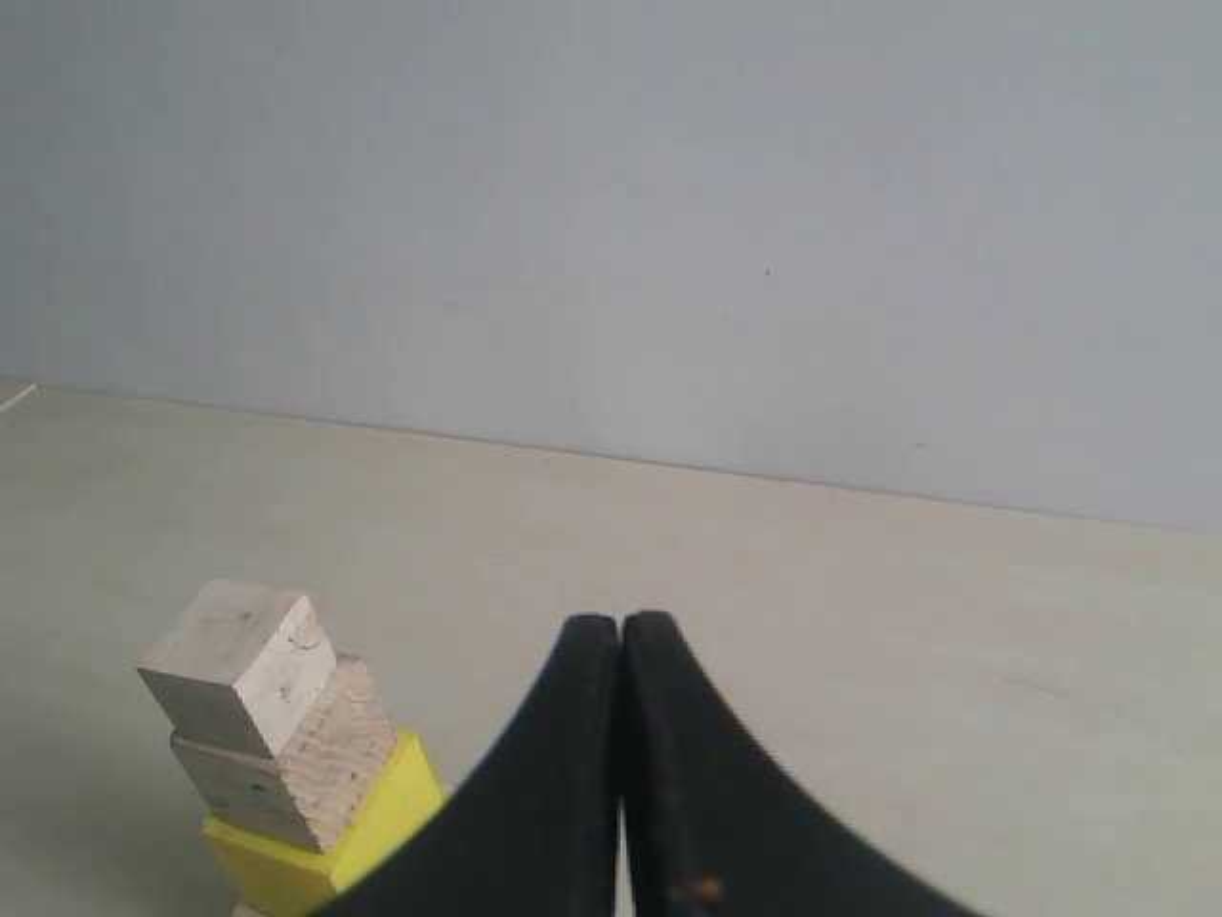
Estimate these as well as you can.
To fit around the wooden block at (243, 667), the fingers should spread 0.07 m.
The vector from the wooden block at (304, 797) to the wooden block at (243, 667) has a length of 0.06 m.
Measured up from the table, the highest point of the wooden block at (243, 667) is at 0.23 m.
